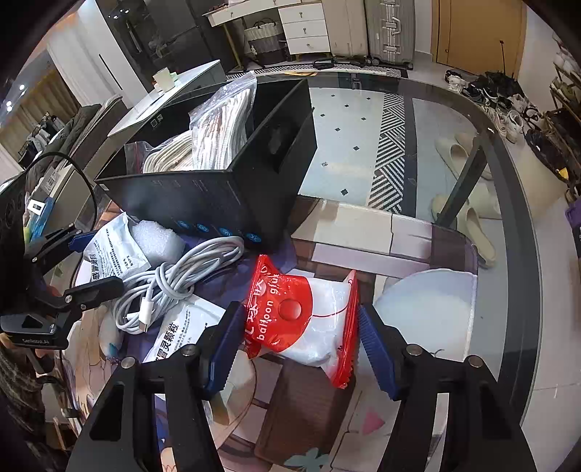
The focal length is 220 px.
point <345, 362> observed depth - 10 centimeters
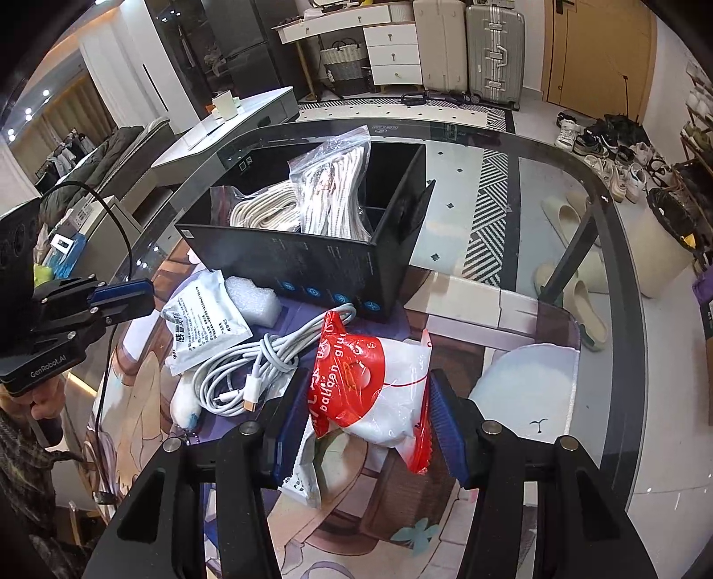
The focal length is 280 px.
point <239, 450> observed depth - 7 centimeters
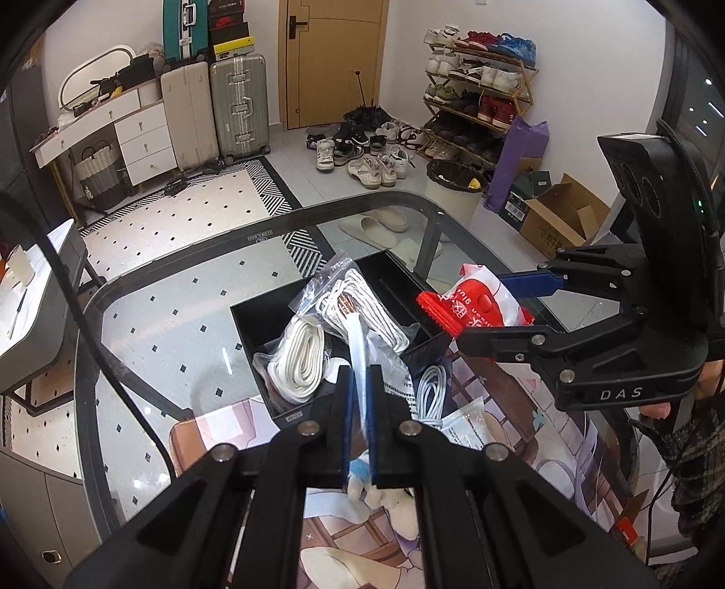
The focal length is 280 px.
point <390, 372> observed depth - 15 centimeters
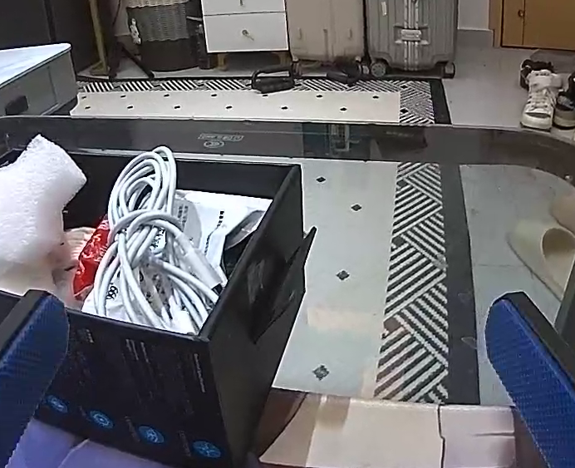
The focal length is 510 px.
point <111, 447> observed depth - 18 centimeters
